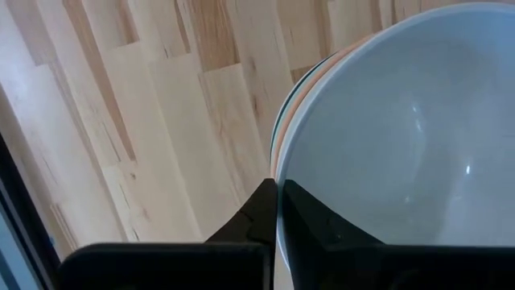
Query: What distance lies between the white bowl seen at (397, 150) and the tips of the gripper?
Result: approximately 0.078 meters
